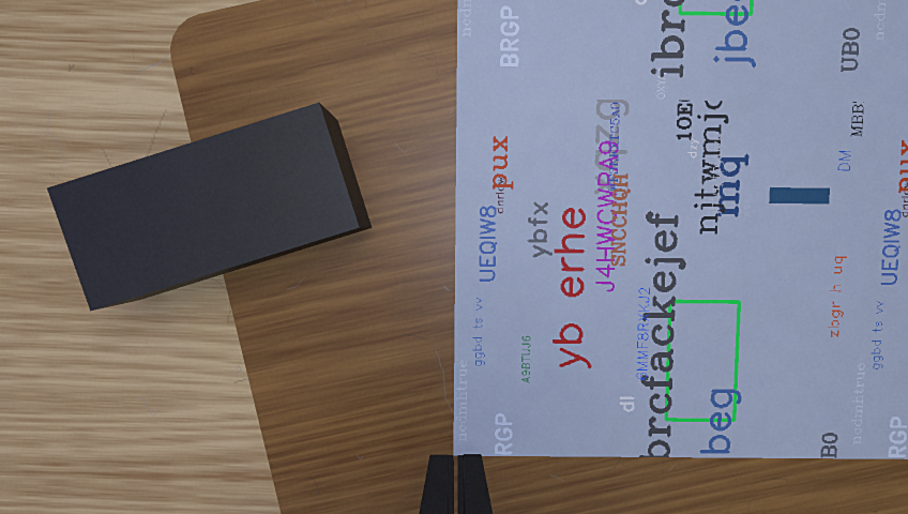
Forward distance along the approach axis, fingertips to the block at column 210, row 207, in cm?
about 1.2 centimeters

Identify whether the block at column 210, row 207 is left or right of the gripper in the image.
left

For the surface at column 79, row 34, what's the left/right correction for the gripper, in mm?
left: 106 millimeters

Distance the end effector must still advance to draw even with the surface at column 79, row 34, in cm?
about 4.6 centimeters

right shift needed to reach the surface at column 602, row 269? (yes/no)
yes

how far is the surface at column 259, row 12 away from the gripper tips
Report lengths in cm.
about 13.8 centimeters

